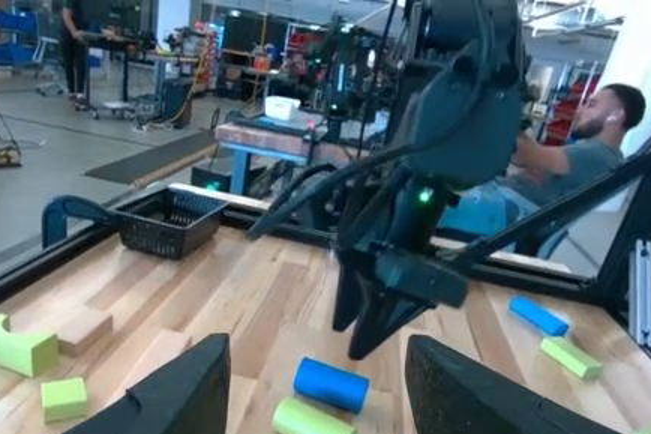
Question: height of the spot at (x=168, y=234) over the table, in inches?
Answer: Its height is 1.5 inches.

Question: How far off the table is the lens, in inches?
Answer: The camera is at 10.7 inches.

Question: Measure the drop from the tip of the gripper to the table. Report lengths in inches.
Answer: The tips are 8.3 inches up.

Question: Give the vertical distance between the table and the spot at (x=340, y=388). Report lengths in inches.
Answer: It's 0.9 inches up.

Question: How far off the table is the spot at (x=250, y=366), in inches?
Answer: Its height is 0.0 inches.

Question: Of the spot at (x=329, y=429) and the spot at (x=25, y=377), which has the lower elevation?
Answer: It's the spot at (x=25, y=377).

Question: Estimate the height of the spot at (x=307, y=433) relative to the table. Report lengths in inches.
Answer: It's 0.6 inches up.

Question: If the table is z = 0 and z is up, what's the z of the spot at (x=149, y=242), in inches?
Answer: It's 0.8 inches up.

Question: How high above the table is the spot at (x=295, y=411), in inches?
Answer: Its height is 0.9 inches.

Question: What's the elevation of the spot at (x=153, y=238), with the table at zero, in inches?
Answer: It's 1.1 inches up.

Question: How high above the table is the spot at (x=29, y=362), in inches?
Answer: Its height is 0.6 inches.

